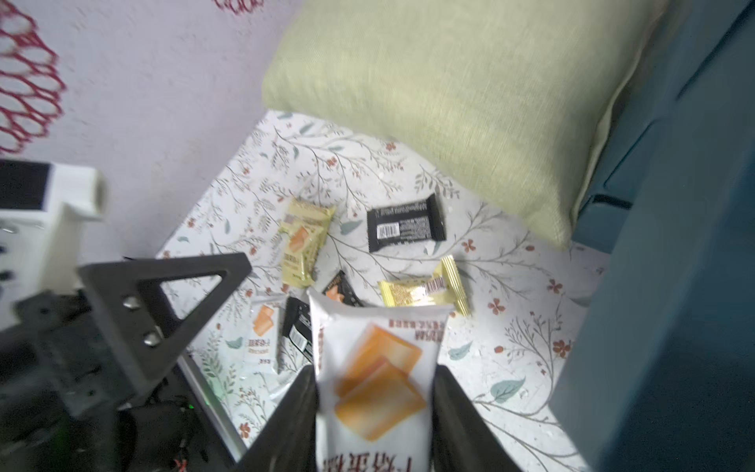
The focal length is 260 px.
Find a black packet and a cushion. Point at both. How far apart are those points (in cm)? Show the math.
Black packet: pixel (405, 223), depth ≈ 30.3 cm
Cushion: pixel (486, 82), depth ≈ 21.4 cm
Offset across the image ≈ 11.8 cm
Depth offset = 30.3 - 21.4 = 8.9 cm
Distance = √(offset across the image² + depth offset²) = √(11.8² + 8.9²) = 14.8 cm
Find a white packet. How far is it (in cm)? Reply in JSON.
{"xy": [378, 420], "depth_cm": 8.0}
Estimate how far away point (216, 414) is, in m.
0.31
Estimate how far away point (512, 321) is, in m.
0.25
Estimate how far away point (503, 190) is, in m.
0.22
